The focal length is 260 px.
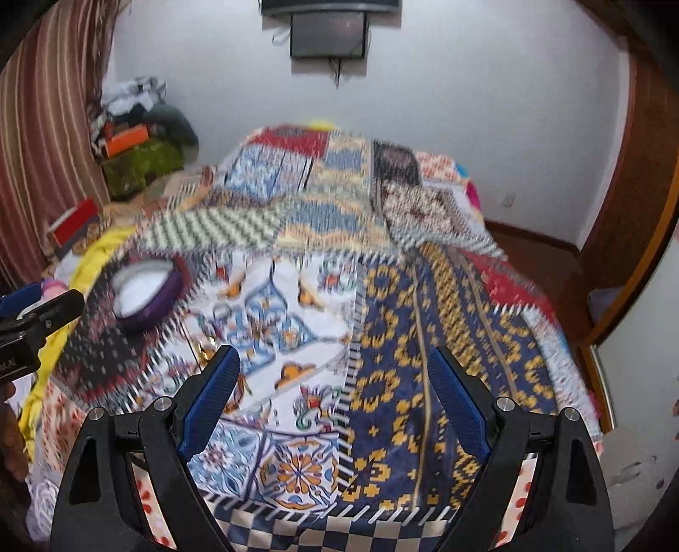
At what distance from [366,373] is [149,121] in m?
1.73

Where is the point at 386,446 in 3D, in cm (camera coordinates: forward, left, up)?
(14.0, -3.5, -10.5)

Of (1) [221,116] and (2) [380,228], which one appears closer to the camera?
(2) [380,228]

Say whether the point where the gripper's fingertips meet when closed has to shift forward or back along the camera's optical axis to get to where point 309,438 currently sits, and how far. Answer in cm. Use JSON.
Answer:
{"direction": "forward", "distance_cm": 4.6}

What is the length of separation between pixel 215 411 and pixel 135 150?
1675mm

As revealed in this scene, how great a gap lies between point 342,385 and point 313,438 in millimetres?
53

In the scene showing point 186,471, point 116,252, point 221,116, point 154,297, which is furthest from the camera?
point 221,116

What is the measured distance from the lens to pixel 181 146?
4.749 ft

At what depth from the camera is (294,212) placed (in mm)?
404

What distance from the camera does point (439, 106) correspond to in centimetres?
113.0

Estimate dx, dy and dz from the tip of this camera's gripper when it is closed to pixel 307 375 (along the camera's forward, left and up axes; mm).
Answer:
(99, 22, -49)

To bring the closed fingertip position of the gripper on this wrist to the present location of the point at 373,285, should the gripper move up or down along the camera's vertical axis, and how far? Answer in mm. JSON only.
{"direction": "up", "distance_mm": 31}

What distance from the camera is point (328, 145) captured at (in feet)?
2.43

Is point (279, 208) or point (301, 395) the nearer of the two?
point (301, 395)

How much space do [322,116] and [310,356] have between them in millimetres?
1460

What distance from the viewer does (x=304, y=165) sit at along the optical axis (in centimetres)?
68.6

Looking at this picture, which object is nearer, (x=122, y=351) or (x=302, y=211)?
(x=122, y=351)

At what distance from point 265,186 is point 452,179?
533 millimetres

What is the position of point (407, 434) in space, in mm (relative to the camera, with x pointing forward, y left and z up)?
(137, -47, -95)

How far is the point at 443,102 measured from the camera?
3.615ft

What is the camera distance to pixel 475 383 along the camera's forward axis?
0.257 ft

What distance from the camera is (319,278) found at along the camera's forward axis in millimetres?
295

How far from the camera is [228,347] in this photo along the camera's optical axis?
0.346ft

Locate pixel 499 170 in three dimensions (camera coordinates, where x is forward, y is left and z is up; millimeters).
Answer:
(1291, -1057, 693)

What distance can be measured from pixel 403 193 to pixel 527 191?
137.6 cm

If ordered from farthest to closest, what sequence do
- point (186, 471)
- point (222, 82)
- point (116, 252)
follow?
point (222, 82) > point (116, 252) > point (186, 471)

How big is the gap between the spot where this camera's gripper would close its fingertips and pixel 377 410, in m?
0.07
